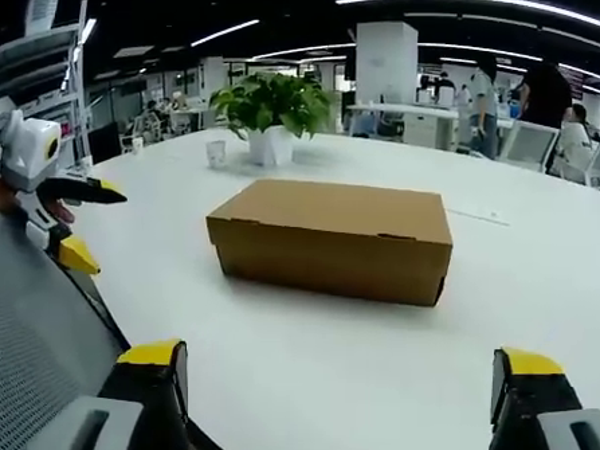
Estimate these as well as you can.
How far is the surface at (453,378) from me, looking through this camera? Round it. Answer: I'd estimate 8 in.
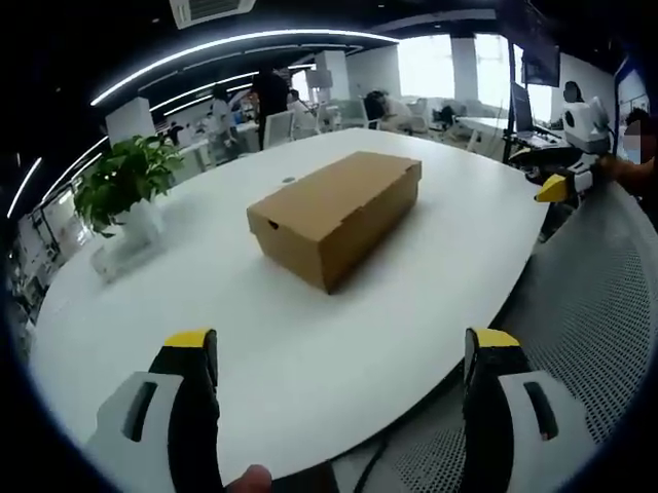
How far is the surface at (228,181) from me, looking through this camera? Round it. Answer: I'd estimate 29 in.
